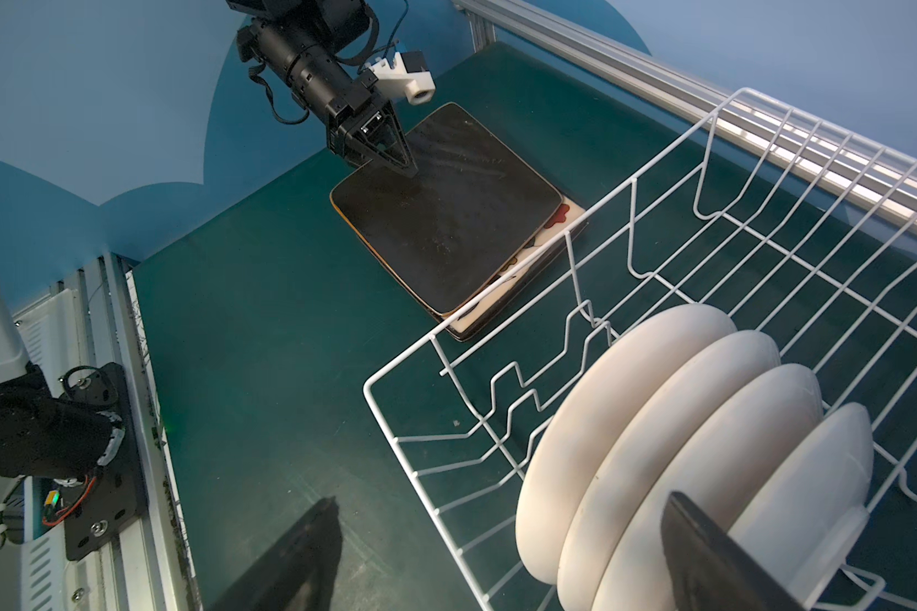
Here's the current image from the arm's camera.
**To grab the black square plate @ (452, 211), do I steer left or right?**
left

